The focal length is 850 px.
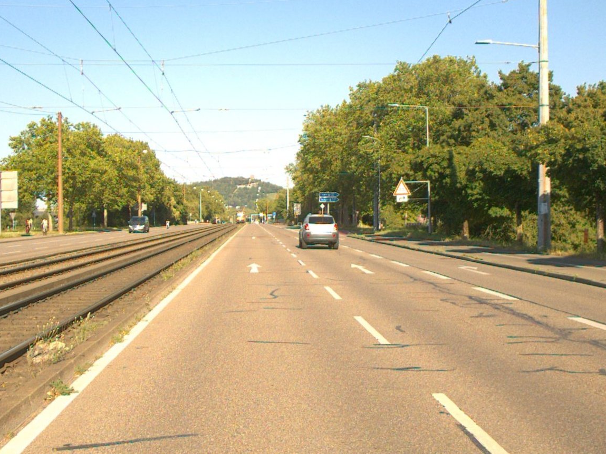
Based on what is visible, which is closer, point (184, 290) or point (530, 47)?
point (184, 290)

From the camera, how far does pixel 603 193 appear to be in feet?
97.5

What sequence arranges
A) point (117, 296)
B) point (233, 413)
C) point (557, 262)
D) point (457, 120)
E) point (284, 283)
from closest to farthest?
point (233, 413) → point (117, 296) → point (284, 283) → point (557, 262) → point (457, 120)

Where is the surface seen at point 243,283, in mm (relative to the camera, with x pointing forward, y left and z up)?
(19772, 1371, -1256)

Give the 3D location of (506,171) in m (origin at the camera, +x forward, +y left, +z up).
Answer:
(37.49, -8.87, 2.32)

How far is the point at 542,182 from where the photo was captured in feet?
115

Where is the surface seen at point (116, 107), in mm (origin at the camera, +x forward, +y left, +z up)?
(33921, 7496, 4569)

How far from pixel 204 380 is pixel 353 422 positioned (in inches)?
80.0

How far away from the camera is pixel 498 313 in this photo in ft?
46.0

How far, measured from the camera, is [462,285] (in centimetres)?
1978

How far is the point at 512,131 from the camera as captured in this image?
68752 millimetres

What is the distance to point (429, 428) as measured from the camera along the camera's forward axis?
6.26 m

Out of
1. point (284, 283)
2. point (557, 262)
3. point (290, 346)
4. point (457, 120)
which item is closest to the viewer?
point (290, 346)

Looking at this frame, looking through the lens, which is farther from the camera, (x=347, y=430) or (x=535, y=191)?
(x=535, y=191)

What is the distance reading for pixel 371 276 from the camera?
22784mm

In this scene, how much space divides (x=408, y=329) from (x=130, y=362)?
14.8ft

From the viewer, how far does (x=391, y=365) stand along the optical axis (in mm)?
9045

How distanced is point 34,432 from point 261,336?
17.5 ft

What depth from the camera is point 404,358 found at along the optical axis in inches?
372

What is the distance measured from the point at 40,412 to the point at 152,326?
5295 mm

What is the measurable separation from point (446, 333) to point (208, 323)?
3445 mm

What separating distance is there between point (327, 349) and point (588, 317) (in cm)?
544

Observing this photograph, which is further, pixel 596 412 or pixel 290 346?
pixel 290 346
